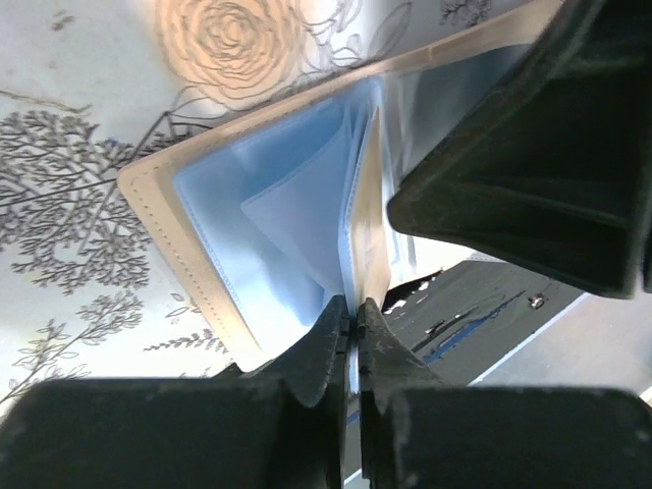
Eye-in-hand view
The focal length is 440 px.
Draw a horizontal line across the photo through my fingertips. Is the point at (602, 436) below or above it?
Below.
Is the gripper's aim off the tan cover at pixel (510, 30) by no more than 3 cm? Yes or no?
No.
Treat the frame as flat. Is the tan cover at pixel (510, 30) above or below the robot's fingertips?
Above.
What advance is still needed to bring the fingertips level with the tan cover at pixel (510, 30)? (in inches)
3.2 in.
